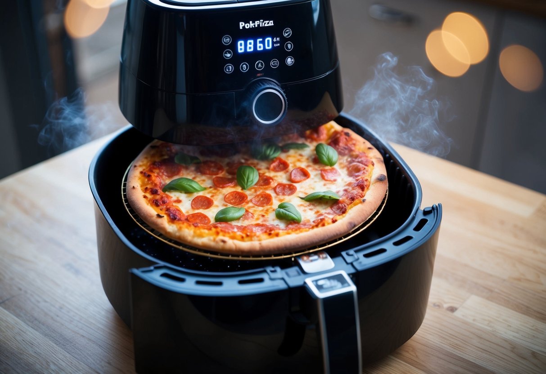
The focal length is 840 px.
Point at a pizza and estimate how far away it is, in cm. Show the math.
Location: (259, 191)
Opposite edges: (128, 198), (385, 182)
Size in pixels = √((385 - 128)² + (198 - 182)²) = 257 px
Physical size ≈ 23.6 cm
Depth = focal length × physical size / size in pixels = 840 × 23.6 / 257 = 77.1 cm
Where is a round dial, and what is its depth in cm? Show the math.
Location: (267, 102)
Opposite edges: (263, 79), (272, 125)
Size in pixels = √((272 - 263)² + (125 - 79)²) = 47 px
Physical size ≈ 4.1 cm
Depth = focal length × physical size / size in pixels = 840 × 4.1 / 47 = 73.3 cm
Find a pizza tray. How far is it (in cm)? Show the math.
Location: (243, 256)
Opposite edges: (136, 224), (366, 228)
Size in pixels = √((366 - 136)² + (228 - 224)²) = 230 px
Physical size ≈ 19.3 cm
Depth = focal length × physical size / size in pixels = 840 × 19.3 / 230 = 70.5 cm
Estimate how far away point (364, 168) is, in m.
0.79
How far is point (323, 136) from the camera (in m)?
0.85
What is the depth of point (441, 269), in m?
0.83
